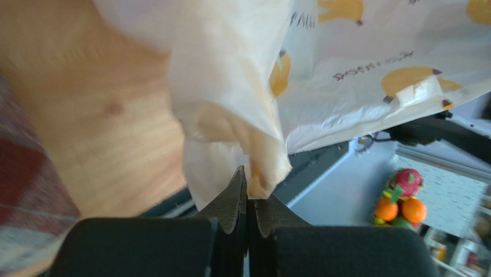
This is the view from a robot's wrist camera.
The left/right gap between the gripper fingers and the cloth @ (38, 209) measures 14.5 cm left.
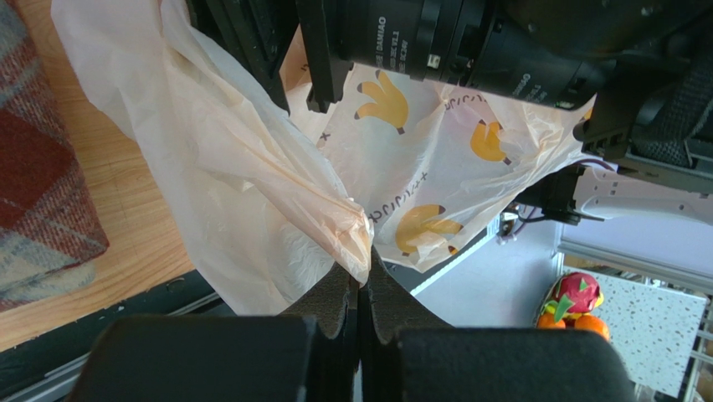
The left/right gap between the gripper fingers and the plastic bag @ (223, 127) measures 4.5 cm left.
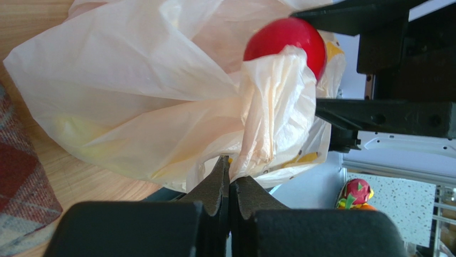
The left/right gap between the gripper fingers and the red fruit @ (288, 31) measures 4.6 cm right.
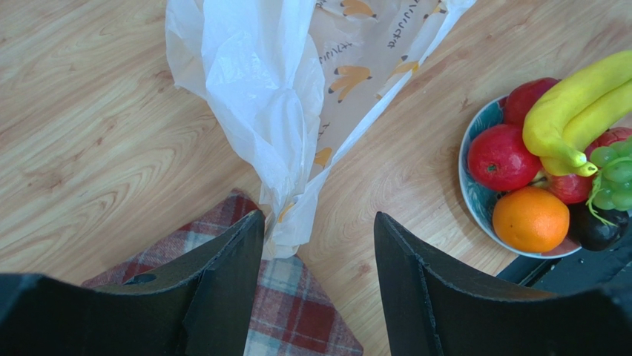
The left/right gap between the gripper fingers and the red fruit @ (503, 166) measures 20.0 cm right.
